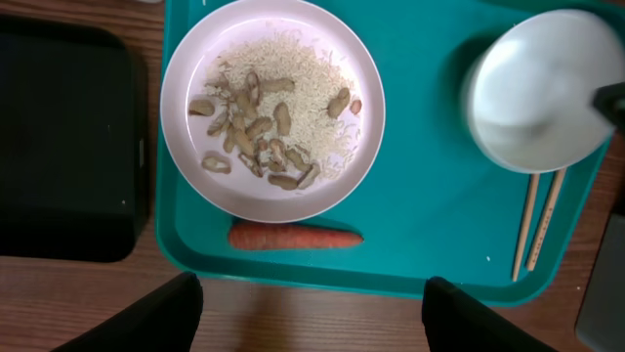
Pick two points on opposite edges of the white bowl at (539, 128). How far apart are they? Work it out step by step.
Actual size ≈ 12.4 cm
Opposite edges: (497, 40), (601, 144)
Size in the image = √((601 − 497)² + (144 − 40)²) = 147 px
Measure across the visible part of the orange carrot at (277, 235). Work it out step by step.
Actual size ≈ 12.3 cm
Opposite edges: (229, 235), (357, 235)
Size in the image = 357 − 229 = 128 px
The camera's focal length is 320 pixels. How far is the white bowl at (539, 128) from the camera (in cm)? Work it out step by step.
Distance from the camera = focal length × actual size / size in the image = 320 × 12.4 / 147 = 27.0 cm
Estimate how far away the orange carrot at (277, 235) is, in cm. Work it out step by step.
Distance from the camera = focal length × actual size / size in the image = 320 × 12.3 / 128 = 30.8 cm
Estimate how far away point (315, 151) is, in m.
0.287
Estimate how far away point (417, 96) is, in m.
0.291
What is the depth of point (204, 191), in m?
0.279
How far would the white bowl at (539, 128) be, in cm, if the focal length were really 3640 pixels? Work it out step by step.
Distance from the camera = focal length × actual size / size in the image = 3640 × 12.4 / 147 = 307.0 cm
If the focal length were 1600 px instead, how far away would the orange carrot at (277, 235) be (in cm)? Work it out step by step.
Distance from the camera = focal length × actual size / size in the image = 1600 × 12.3 / 128 = 153.8 cm
